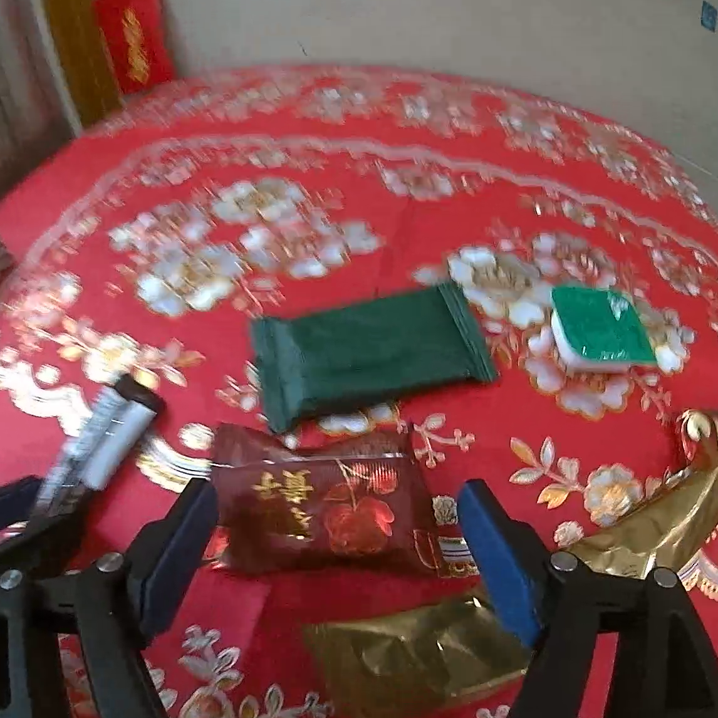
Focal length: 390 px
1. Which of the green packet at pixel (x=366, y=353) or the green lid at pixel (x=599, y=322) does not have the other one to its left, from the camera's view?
The green packet.
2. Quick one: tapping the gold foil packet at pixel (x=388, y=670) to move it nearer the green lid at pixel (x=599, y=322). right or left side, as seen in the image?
Left.
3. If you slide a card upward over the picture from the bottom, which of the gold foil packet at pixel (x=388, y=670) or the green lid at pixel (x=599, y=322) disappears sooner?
The gold foil packet.
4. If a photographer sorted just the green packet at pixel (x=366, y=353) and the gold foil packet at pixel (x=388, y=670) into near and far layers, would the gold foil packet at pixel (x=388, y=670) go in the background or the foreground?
The foreground.
